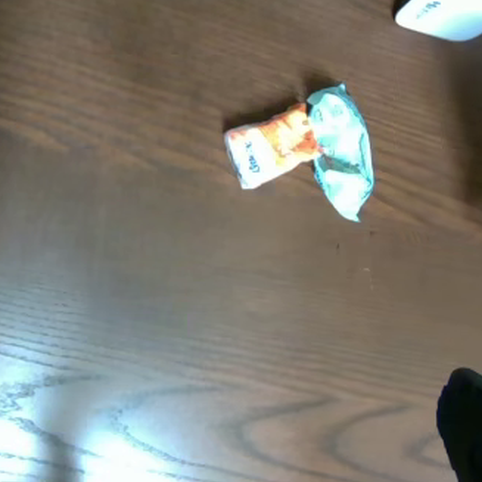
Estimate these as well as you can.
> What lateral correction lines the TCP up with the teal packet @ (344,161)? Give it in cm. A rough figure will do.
12 cm to the right.
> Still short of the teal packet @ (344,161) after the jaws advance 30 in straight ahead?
No.
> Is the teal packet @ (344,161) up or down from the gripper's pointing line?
Down.
